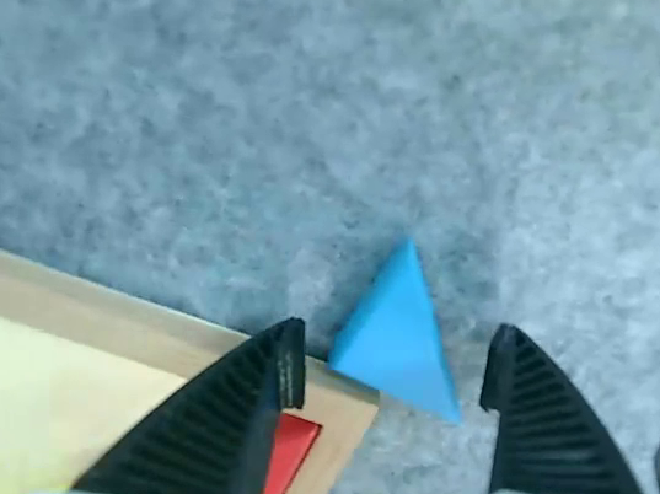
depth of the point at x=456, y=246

11.5 centimetres.

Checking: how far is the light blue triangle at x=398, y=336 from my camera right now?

11.3 centimetres.

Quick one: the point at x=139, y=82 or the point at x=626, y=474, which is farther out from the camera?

The point at x=139, y=82.

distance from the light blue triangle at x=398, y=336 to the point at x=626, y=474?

4.6 centimetres.

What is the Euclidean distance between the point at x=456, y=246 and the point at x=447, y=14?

4.5 centimetres.

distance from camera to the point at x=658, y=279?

11.7 centimetres.

